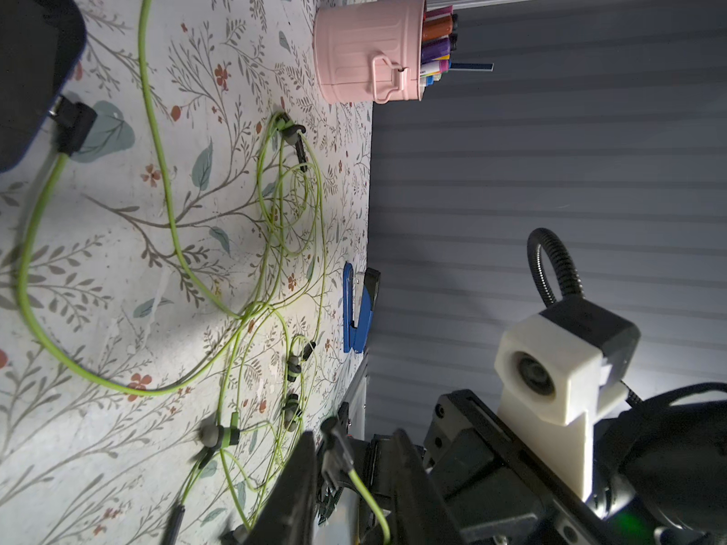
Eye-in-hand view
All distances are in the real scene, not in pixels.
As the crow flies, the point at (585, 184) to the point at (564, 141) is 0.09 metres.
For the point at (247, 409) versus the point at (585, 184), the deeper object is the point at (585, 184).
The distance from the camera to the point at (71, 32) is 0.11 metres.
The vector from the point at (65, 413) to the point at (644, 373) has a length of 0.89 metres.
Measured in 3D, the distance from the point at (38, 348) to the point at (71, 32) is 0.11 metres.
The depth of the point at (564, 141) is 0.62 metres.
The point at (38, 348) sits 0.11 metres from the camera.
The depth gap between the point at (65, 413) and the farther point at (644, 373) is 0.53 metres.
